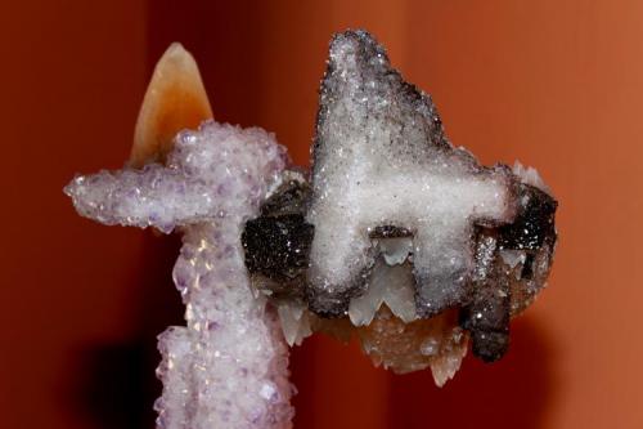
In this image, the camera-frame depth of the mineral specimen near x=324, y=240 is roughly 0.220 metres.
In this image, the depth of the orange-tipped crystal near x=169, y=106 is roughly 0.304 metres.
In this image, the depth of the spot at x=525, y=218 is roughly 0.221 metres.
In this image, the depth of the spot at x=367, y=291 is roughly 0.226 metres.
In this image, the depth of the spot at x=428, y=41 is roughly 0.325 metres.
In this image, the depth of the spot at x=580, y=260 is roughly 0.274 metres.
